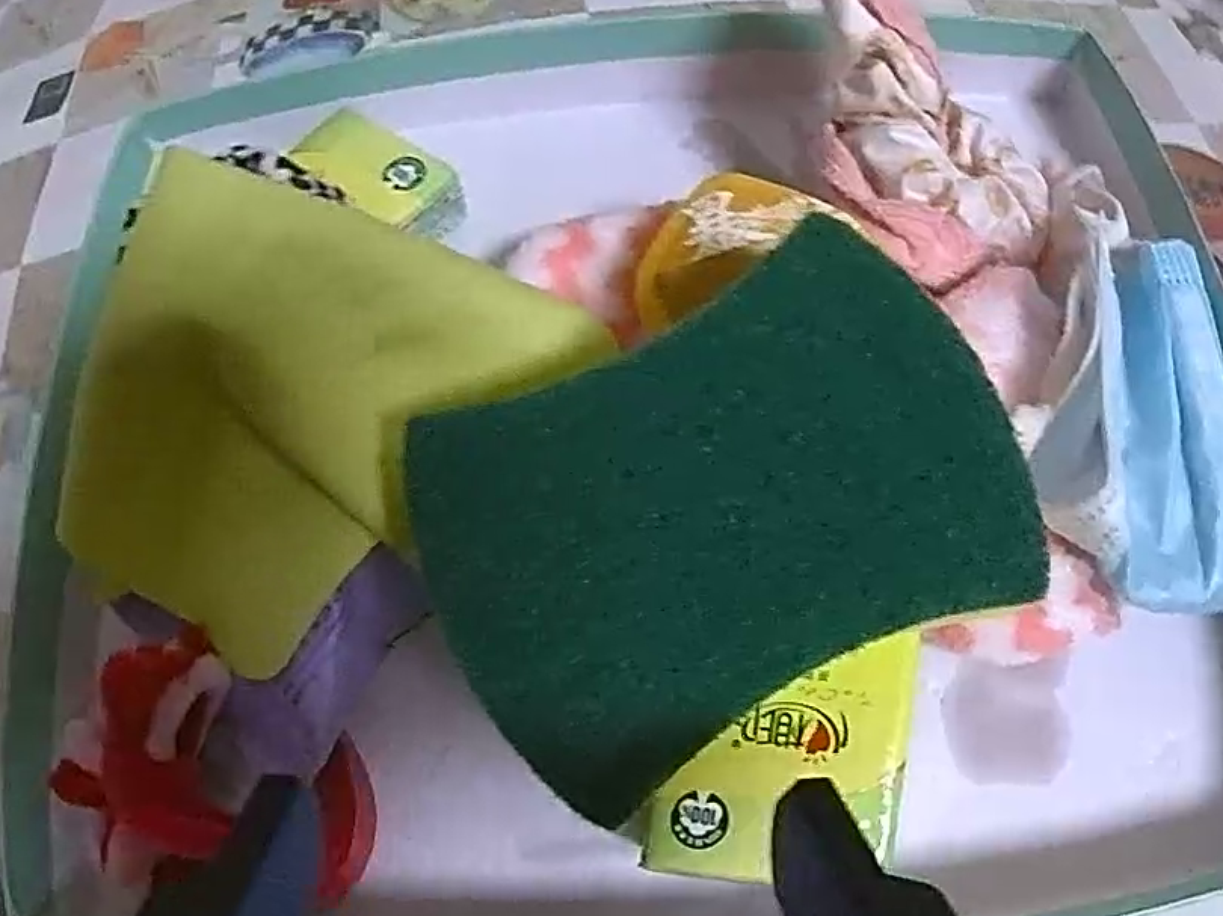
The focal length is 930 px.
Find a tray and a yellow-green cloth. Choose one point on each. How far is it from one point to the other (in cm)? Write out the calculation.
Tray: at (1202, 767), depth ~ 17.1 cm
Yellow-green cloth: at (272, 338), depth ~ 15.9 cm
Offset in the image plane ~ 22.1 cm
Depth offset = 17.1 - 15.9 = 1.2 cm
Total distance = sqrt(offset in the image plane**2 + depth offset**2) = sqrt(22.1**2 + 1.2**2) = 22.1 cm
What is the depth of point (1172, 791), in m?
0.171
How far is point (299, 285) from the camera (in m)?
0.159
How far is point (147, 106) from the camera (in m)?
0.292
